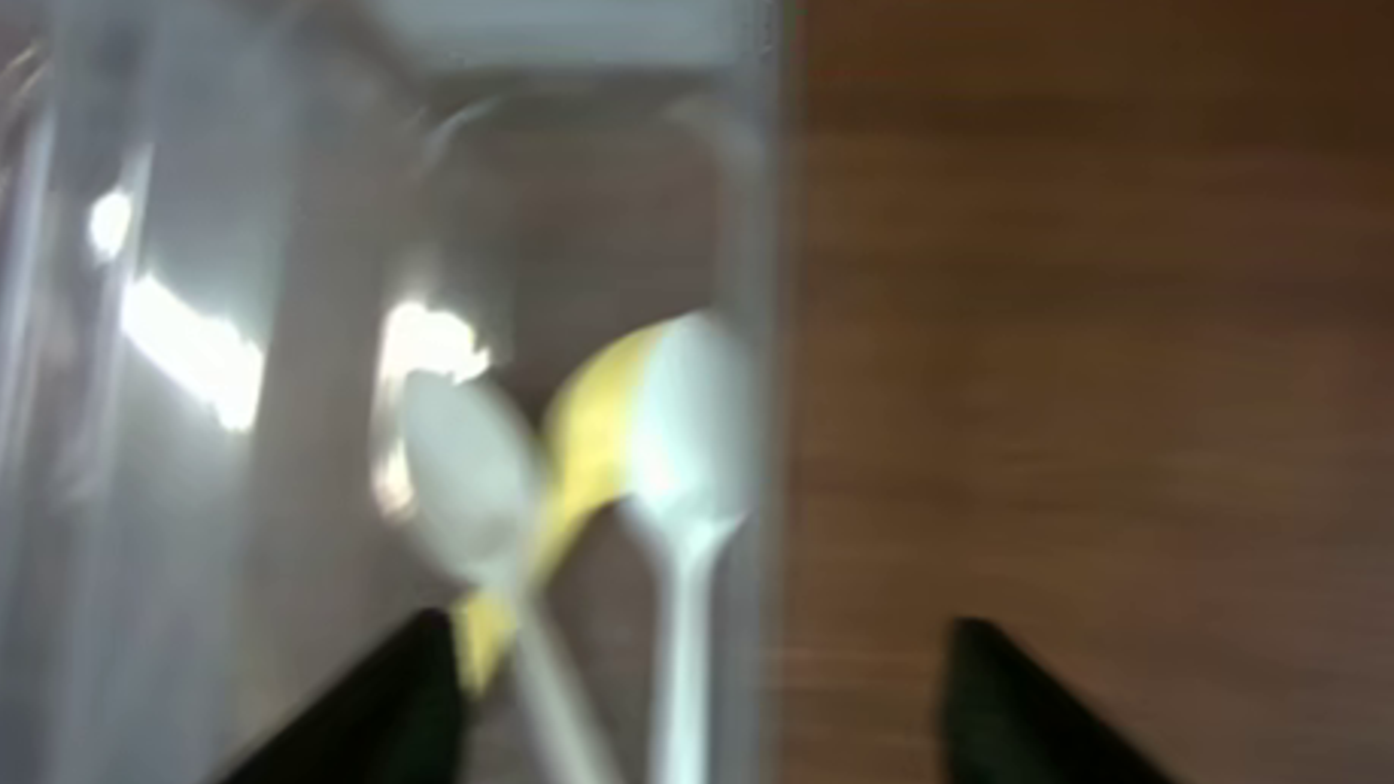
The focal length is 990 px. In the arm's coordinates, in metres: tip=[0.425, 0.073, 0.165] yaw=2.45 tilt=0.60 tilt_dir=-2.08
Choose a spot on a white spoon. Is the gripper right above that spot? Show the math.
White spoon: at (463, 451)
Going straight down, the gripper lands at: (782, 531)
Error right in the picture ~ -0.083 m
Error up in the picture ~ 0.021 m
Picture right, in the arm's axes = (cos(yaw), sin(yaw)) = (cos(2.45), sin(2.45)) = (-0.770, 0.638)
Picture up, in the arm's axes = (-sin(yaw), cos(yaw)) = (-0.638, -0.770)
Move = error right * picture right + error up * picture up = -0.083 * (-0.770, 0.638) + 0.021 * (-0.638, -0.770) = (0.051, -0.069) m
Target = tip + move = (0.425, 0.073) + (0.051, -0.069) = (0.476, 0.004) m
Distance to move = sqrt(0.051**2 + (-0.069)**2) = 0.086 m
Lined up (within 0.02 m)? 0.086 >= 0.02, so no
